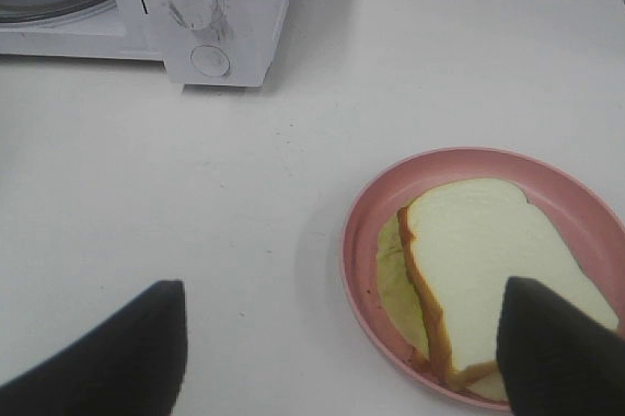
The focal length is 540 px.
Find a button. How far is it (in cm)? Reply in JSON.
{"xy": [209, 60], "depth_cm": 51.3}
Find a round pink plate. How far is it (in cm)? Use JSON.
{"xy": [601, 245], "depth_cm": 41.0}
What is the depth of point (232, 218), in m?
0.446
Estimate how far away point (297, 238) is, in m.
0.432
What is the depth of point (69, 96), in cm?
55.4
